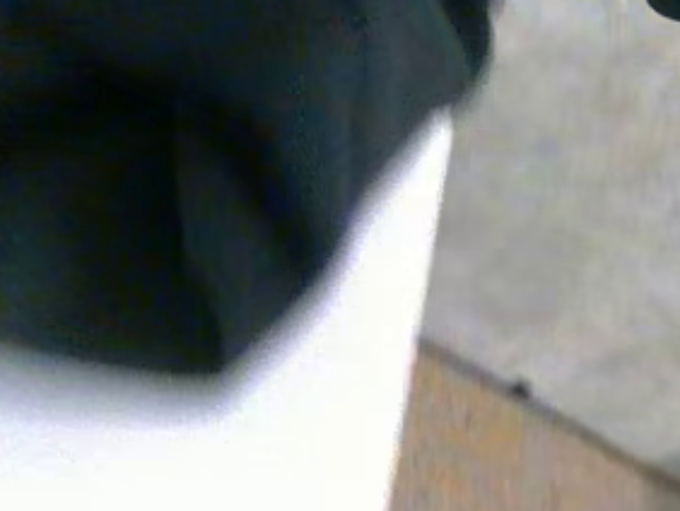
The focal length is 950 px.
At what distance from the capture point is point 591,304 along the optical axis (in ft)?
3.174

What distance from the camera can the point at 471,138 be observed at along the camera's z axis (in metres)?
0.824

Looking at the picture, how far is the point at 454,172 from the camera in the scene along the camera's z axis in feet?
2.825

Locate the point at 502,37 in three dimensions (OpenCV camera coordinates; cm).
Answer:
(12.6, -16.8, 73.3)

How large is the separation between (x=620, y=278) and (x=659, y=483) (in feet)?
1.225

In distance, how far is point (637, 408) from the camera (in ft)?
3.613

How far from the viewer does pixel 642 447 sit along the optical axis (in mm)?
1164

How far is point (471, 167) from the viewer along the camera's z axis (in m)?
0.851

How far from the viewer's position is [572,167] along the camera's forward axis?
82.4 centimetres

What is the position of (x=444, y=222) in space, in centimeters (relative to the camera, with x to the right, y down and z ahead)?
(10.2, -3.1, 91.5)

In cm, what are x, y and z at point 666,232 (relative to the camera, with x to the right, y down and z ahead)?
(30.2, -2.1, 86.2)

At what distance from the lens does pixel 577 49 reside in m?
0.729

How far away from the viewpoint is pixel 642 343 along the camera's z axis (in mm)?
998
